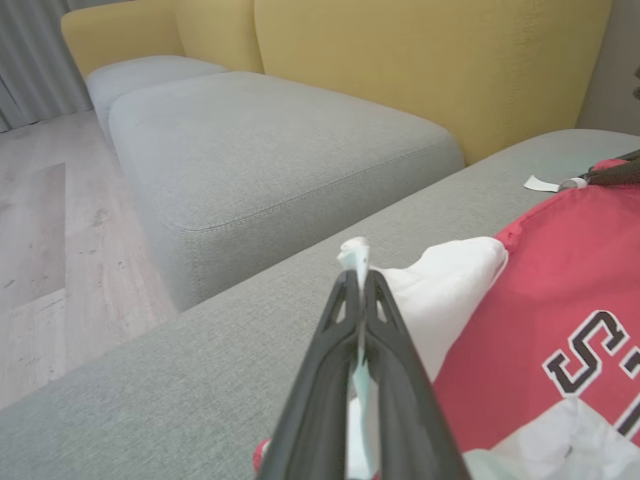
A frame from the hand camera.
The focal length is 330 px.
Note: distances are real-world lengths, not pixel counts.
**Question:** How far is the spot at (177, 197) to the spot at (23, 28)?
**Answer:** 303.5 cm

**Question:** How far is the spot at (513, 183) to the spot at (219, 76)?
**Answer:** 116.1 cm

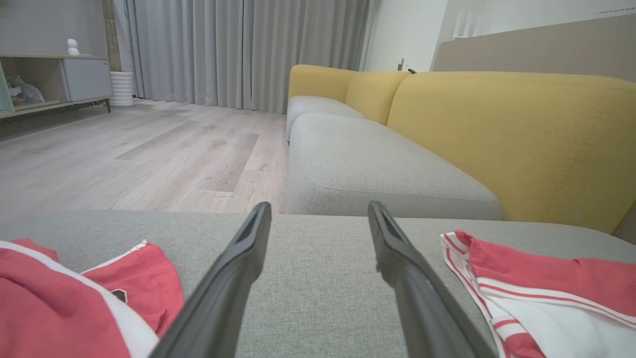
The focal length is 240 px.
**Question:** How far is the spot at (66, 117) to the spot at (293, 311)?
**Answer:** 278.9 cm

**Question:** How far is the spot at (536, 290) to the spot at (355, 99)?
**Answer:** 221.6 cm

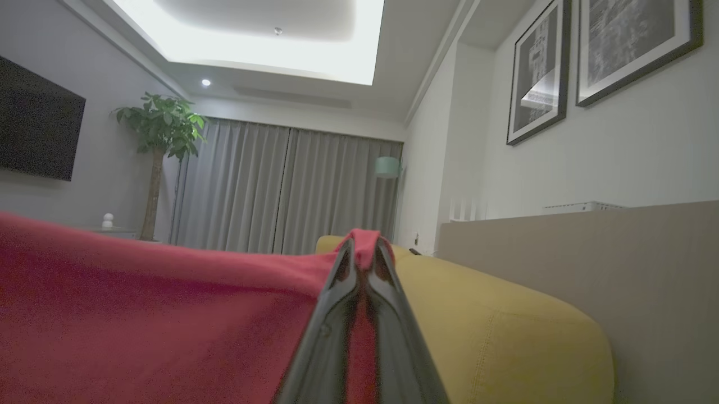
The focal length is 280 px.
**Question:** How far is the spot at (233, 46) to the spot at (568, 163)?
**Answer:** 314.2 cm

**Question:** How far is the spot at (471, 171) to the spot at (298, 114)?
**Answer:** 265.8 cm

